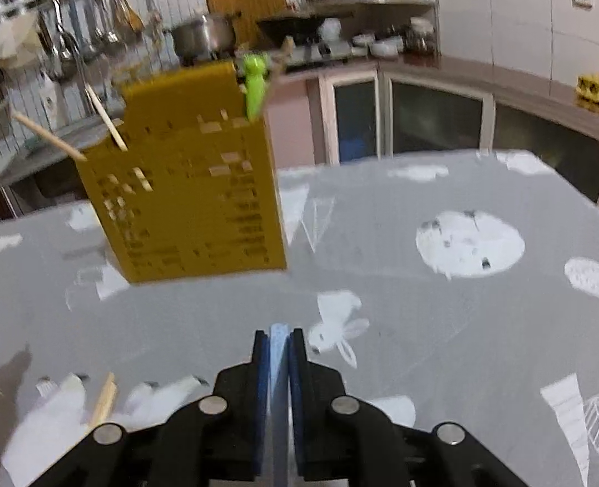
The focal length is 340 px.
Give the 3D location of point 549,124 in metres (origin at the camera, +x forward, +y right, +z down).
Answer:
(0.862, 0.836, -0.392)

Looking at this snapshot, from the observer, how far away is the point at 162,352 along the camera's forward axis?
22.7 centimetres

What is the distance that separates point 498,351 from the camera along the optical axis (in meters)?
0.198

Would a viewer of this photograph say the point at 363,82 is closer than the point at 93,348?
No

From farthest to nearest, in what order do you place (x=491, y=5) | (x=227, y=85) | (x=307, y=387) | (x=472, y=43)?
(x=472, y=43) → (x=491, y=5) → (x=227, y=85) → (x=307, y=387)

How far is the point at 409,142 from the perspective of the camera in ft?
4.755

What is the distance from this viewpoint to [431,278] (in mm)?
263

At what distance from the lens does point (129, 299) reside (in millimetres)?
275

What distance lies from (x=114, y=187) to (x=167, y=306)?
0.349 feet

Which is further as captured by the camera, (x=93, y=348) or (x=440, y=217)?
(x=440, y=217)

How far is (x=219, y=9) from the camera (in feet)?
4.382

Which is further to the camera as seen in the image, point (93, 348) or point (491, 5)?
point (491, 5)

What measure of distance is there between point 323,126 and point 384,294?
120.5 centimetres

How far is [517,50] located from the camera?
1210 mm

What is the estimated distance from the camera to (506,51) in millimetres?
1264

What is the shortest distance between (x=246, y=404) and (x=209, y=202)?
0.657ft

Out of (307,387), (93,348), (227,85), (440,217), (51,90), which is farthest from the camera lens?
(51,90)

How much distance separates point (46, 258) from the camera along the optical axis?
33.6 centimetres

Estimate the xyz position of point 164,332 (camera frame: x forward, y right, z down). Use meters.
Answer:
(0.242, -0.103, 0.068)

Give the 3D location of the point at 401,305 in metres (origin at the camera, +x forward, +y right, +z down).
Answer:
(0.243, 0.076, 0.046)

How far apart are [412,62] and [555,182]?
116.6 cm

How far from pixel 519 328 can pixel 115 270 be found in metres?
0.362

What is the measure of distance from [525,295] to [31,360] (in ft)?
1.378
